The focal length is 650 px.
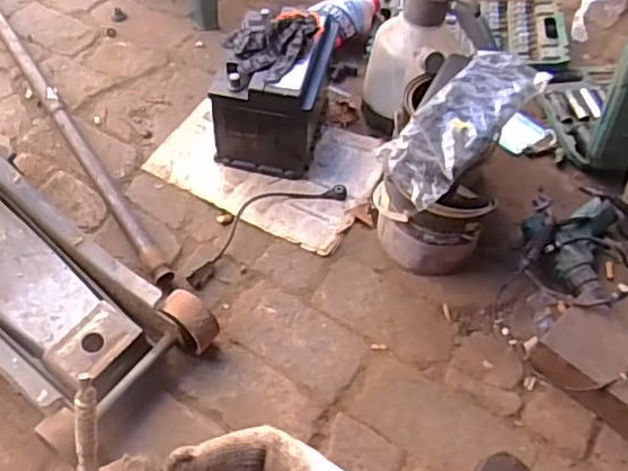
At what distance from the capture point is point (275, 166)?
1.09 meters

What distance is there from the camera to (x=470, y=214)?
901 mm

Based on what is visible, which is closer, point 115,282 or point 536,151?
point 115,282

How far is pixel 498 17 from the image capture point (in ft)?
4.35

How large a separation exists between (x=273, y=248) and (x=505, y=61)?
0.44 meters

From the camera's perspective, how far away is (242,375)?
2.946 ft

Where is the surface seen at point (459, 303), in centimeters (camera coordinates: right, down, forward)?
(21.3, 10.1, 99.4)

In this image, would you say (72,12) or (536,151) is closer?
(536,151)

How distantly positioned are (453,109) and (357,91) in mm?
339

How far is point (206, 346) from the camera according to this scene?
2.867 ft

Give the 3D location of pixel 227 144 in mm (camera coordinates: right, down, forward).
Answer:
(-144, -150, 1057)

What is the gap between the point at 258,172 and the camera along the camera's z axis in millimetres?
1114

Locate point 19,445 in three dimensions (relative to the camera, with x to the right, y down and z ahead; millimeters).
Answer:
(-385, 276, 819)

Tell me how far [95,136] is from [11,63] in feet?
0.93

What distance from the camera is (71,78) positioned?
4.001 feet

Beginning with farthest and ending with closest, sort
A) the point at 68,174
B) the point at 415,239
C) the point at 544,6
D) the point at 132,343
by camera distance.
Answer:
the point at 544,6, the point at 68,174, the point at 415,239, the point at 132,343

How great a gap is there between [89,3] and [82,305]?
801 mm

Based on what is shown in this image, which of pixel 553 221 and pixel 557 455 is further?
pixel 553 221

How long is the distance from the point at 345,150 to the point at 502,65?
295 millimetres

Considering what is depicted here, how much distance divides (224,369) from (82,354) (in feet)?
0.64

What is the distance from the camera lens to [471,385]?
91.7 centimetres

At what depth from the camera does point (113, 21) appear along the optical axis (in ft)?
4.36

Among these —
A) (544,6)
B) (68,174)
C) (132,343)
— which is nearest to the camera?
(132,343)
